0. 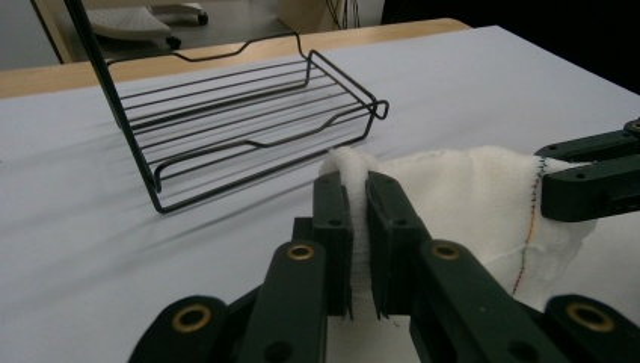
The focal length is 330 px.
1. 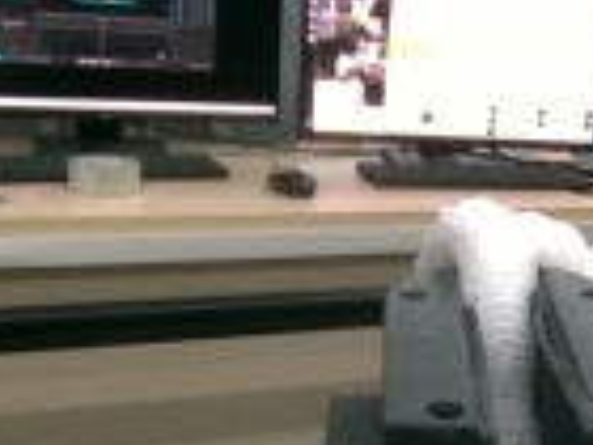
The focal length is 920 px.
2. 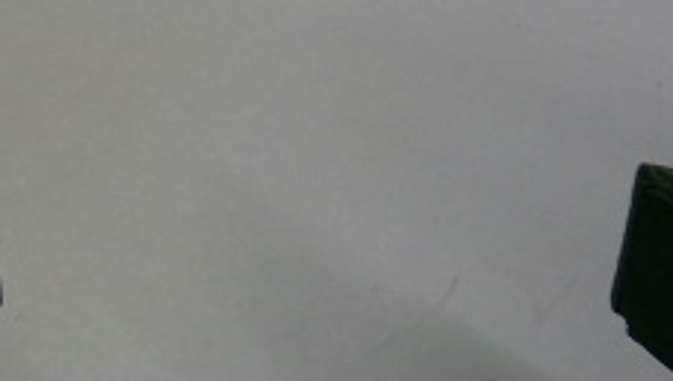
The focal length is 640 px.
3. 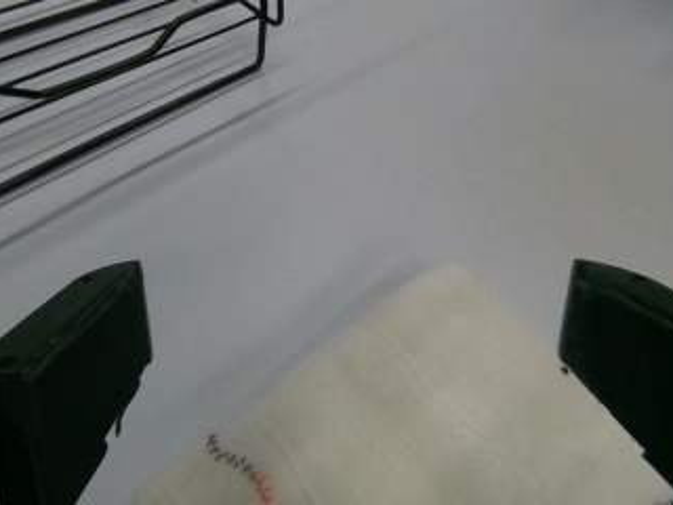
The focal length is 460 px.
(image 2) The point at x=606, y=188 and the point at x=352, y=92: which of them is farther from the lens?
The point at x=352, y=92.
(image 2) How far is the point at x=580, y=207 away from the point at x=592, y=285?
2.0 cm.
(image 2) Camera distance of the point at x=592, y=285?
14.9 cm.
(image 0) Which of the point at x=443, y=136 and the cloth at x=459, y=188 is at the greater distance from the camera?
The point at x=443, y=136.
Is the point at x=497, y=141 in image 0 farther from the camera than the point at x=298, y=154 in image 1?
No.
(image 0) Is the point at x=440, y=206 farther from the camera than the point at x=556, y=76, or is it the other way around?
The point at x=556, y=76.
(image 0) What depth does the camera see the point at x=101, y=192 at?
23.9 cm.
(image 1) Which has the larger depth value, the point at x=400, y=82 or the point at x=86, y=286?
The point at x=400, y=82.
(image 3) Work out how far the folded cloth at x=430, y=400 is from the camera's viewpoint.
15.0 cm.
